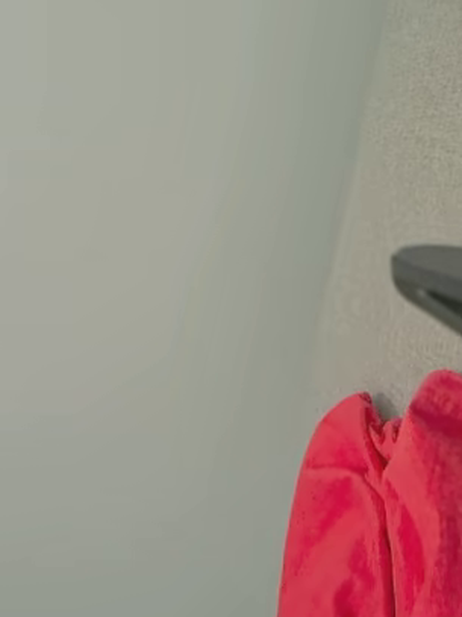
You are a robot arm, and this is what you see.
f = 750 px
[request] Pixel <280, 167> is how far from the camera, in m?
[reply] 0.749 metres.
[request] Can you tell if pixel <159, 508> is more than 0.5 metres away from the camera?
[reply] Yes.
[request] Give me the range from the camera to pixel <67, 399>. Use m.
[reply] 0.743 metres.
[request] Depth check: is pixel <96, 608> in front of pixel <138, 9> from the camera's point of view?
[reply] No.
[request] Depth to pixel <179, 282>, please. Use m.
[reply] 0.748 metres.
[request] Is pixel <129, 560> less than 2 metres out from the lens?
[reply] Yes.
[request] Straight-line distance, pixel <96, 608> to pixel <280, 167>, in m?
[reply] 0.437 metres.
